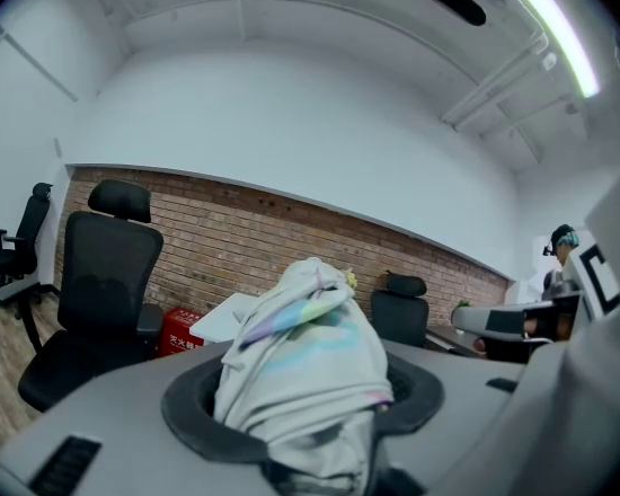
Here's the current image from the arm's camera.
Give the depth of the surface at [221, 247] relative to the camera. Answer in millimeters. Around 1049 mm.
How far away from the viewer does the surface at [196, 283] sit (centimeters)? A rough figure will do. Maybe 100 cm.
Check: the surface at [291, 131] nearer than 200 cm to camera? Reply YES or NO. YES
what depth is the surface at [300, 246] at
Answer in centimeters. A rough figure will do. Roughly 114 cm.
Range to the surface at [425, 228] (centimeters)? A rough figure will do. Maybe 117 cm.
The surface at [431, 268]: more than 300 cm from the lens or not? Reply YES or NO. NO
